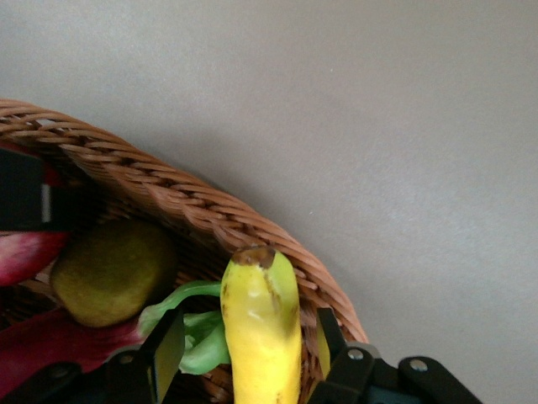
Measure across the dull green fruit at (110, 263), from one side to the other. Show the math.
Actual span ≈ 5.6 cm
Edges: (90, 231), (140, 310)
Span in pixels = √((140 − 90)² + (310 − 231)²) = 93 px
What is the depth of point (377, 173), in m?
0.219
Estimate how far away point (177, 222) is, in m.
0.214
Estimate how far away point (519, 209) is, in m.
0.214
